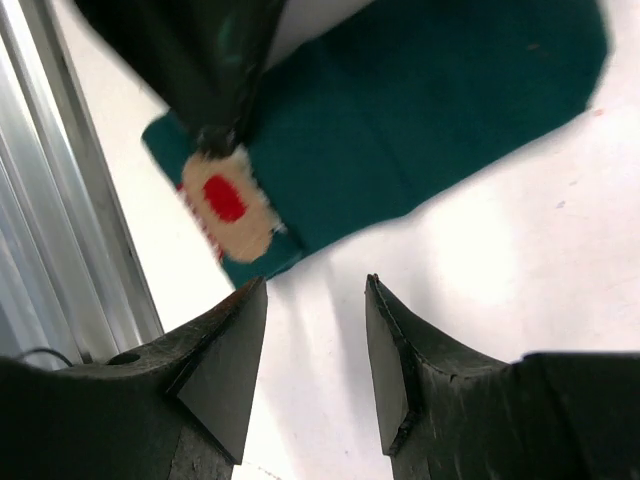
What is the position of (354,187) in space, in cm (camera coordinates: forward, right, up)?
(17.8, 1.2, 2.3)

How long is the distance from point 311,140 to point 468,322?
0.117 meters

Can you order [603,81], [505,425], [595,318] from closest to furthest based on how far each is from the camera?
[505,425] < [603,81] < [595,318]

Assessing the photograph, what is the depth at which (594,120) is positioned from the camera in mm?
162

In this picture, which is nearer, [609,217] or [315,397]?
[609,217]

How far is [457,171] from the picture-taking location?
0.570ft

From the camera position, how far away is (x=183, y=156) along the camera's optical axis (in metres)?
0.172

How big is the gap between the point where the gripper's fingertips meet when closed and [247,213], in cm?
4.6

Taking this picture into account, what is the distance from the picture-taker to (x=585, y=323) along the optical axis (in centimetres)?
18.4

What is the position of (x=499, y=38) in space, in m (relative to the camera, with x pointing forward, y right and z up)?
(0.157, 0.069, 0.080)

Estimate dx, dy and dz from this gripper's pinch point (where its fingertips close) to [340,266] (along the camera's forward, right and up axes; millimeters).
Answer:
(50, 12, 4)

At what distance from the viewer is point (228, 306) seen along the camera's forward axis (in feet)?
0.370

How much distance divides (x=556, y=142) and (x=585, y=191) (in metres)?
0.025

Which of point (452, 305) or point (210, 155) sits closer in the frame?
point (210, 155)

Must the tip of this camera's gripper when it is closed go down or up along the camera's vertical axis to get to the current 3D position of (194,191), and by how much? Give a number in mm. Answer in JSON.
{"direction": "up", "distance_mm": 39}

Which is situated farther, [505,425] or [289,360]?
[289,360]

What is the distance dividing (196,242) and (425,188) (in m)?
0.122

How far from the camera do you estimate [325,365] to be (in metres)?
0.216

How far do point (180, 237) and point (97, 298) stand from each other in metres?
0.070

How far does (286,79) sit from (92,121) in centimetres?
11.1

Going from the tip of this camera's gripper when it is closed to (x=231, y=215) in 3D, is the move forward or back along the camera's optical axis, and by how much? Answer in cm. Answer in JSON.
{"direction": "forward", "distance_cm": 1.9}

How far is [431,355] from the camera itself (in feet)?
0.253

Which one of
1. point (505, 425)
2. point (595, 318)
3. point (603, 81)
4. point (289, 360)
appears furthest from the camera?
point (289, 360)

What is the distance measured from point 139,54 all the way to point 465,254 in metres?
0.158

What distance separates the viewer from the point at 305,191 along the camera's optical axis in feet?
0.587

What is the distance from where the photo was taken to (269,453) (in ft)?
0.789

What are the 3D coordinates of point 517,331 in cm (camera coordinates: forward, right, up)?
(19.1, 9.3, -4.6)
